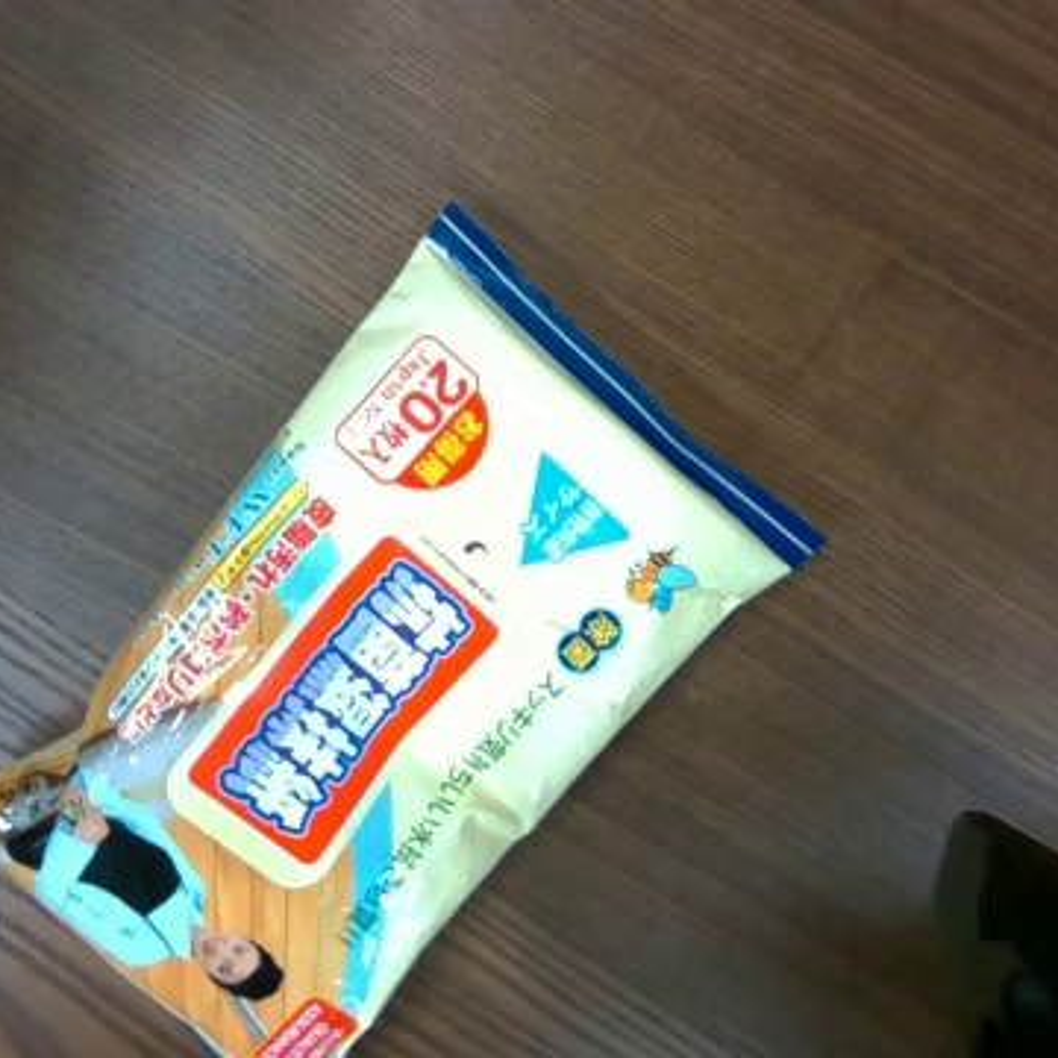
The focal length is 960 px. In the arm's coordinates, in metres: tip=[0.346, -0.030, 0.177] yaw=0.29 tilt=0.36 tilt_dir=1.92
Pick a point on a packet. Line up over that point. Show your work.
Packet: at (489, 545)
Where the gripper would land: (463, 600)
Gap right in the image ≈ 0.006 m
Gap up in the image ≈ 0.015 m
Image right, in the arm's axes = (cos(yaw), sin(yaw)) = (cos(0.29), sin(0.29)) = (0.958, 0.286)
Image up, in the arm's axes = (-sin(yaw), cos(yaw)) = (-0.286, 0.958)
Move = gap right · image right + gap up · image up = 0.006 · (0.958, 0.286) + 0.015 · (-0.286, 0.958) = (0.001, 0.016) m
New position = tip + move = (0.346, -0.030) + (0.001, 0.016) = (0.347, -0.014) m
Length of the move = √(0.001² + 0.016²) = 0.016 m
Already lined up (within 0.02 m)? 0.016 < 0.02, so yes
